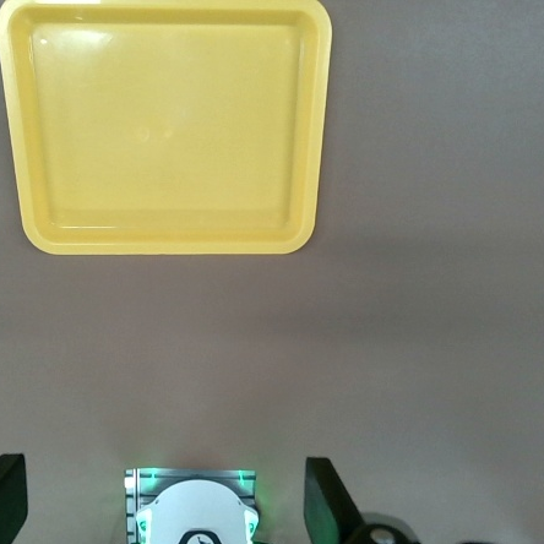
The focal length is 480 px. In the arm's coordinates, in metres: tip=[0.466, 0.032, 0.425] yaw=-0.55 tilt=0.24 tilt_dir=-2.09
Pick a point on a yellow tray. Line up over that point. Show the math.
Yellow tray: pixel (168, 117)
Spot straight below the gripper: (186, 221)
Offset right in the image ≈ -0.016 m
Offset up in the image ≈ 0.117 m
Image right, in the arm's axes = (cos(yaw), sin(yaw)) = (cos(-0.55), sin(-0.55)) = (0.853, -0.523)
Image up, in the arm's axes = (-sin(yaw), cos(yaw)) = (0.523, 0.853)
Move = offset right * image right + offset up * image up = -0.016 * (0.853, -0.523) + 0.117 * (0.523, 0.853) = (0.048, 0.108) m
Target = tip + move = (0.466, 0.032) + (0.048, 0.108) = (0.514, 0.140) m
Distance to move = sqrt(0.048^2 + 0.108^2) = 0.118 m
Lined up before the move (within 0.02 m)? 0.118 >= 0.02, so no
